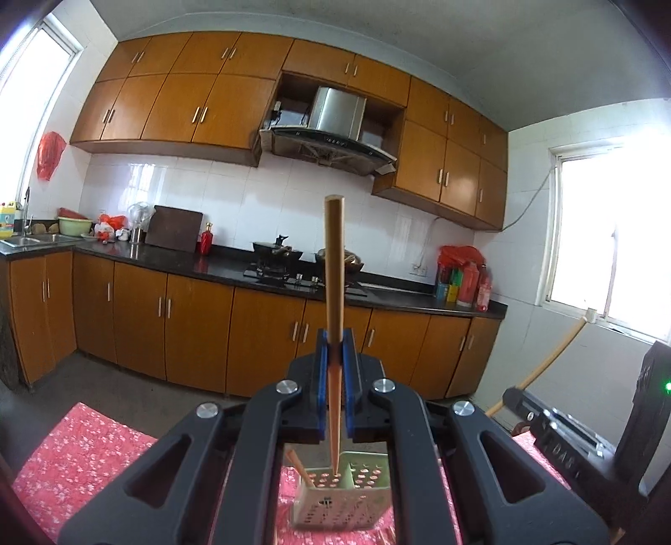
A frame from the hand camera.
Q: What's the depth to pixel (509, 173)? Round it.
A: around 6 ft
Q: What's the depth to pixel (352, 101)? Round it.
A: around 5 ft
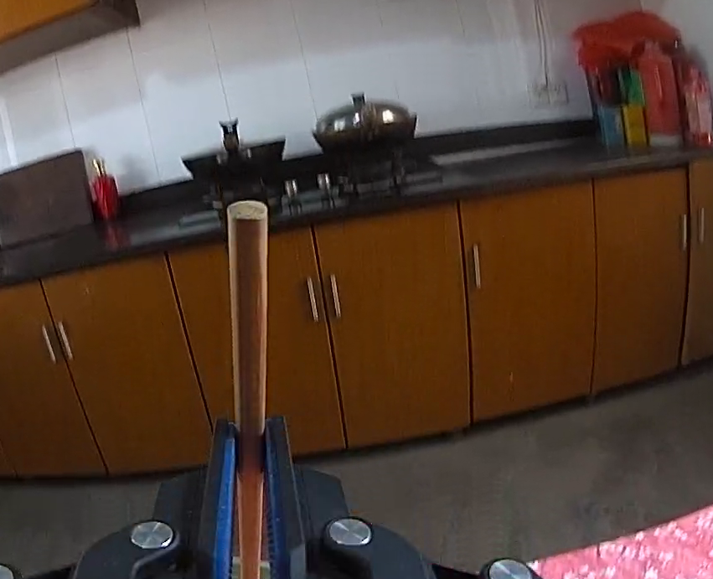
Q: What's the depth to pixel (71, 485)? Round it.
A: around 5 ft
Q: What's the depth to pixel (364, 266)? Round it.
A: around 4 ft
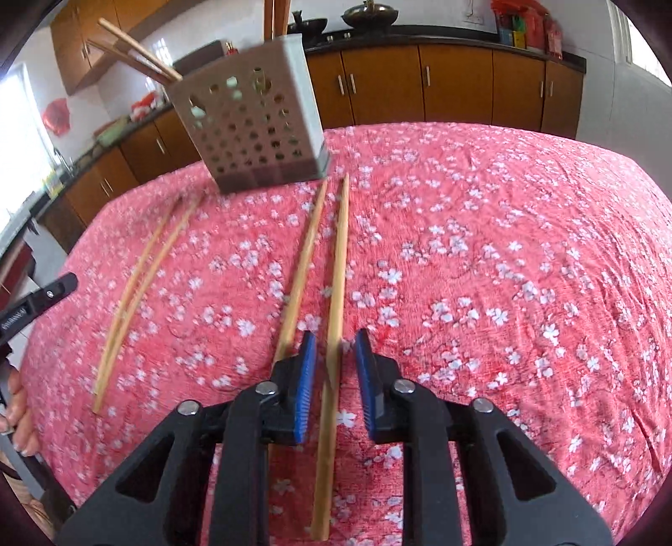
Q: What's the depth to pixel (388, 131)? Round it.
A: around 1 ft
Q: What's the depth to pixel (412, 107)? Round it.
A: around 4 ft
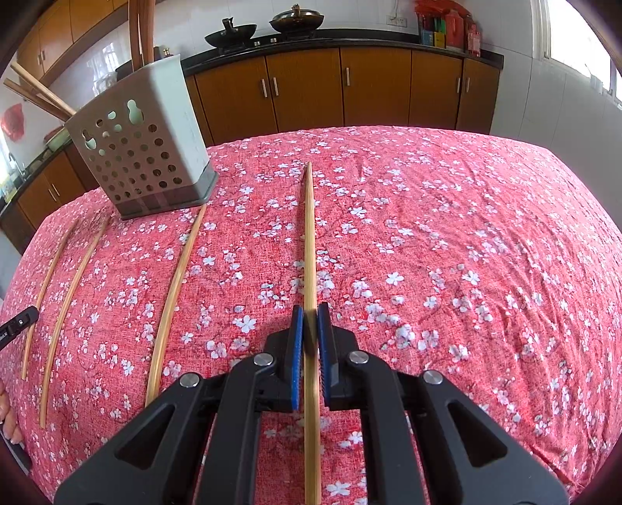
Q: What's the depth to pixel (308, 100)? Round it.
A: around 4 ft
